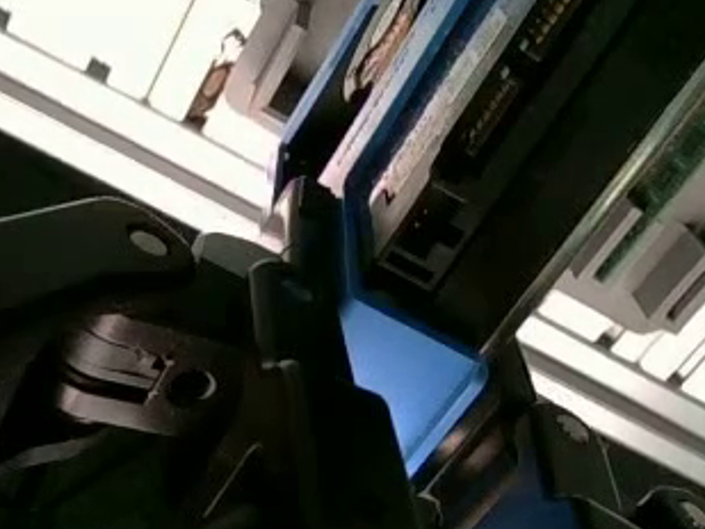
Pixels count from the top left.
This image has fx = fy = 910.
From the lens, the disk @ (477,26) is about 14 cm away.
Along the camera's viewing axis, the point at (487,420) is 14 cm out.
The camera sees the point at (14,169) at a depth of 122 cm.
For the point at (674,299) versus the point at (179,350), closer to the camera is the point at (179,350).
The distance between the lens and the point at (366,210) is 15 cm.
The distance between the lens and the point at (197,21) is 33 cm.
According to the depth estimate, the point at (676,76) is 12 cm from the camera.
